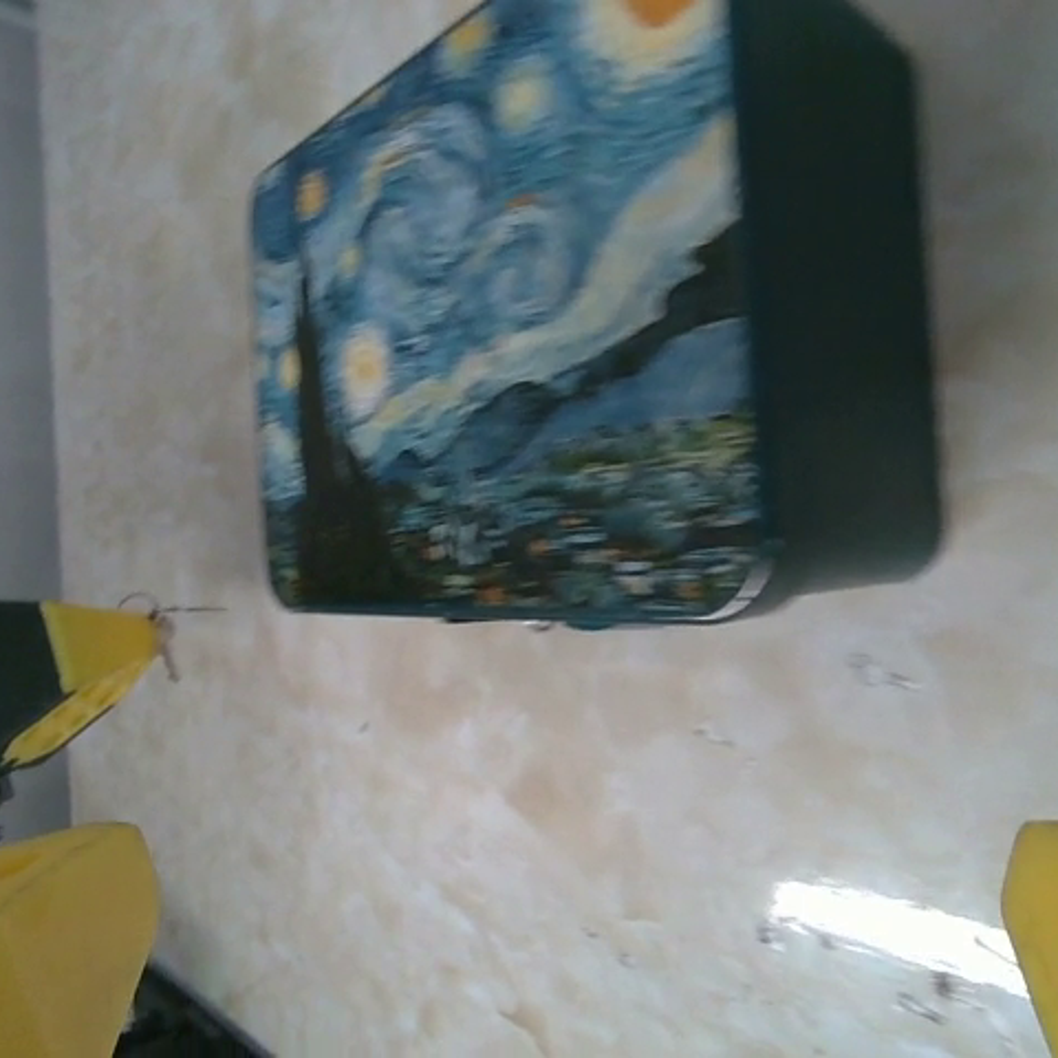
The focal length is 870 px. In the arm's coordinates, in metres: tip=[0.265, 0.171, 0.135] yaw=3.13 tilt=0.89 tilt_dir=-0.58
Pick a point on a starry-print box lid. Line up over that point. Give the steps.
Starry-print box lid: pixel (523, 395)
Going straight down, the gripper lands at: (1009, 699)
Gap right in the picture ≈ -0.067 m
Gap up in the picture ≈ 0.063 m
Picture right, in the arm's axes = (cos(yaw), sin(yaw)) = (cos(3.13), sin(3.13)) = (-1.000, 0.012)
Picture up, in the arm's axes = (-sin(yaw), cos(yaw)) = (-0.012, -1.000)
Move = gap right × picture right + gap up × picture up = -0.067 × (-1.000, 0.012) + 0.063 × (-0.012, -1.000) = (0.066, -0.064) m
New position = tip + move = (0.265, 0.171) + (0.066, -0.064) = (0.331, 0.107) m
Distance to move = √(0.066² + (-0.064)²) = 0.092 m
Lined up already (within 0.02 m)? 0.092 ≥ 0.02, so no
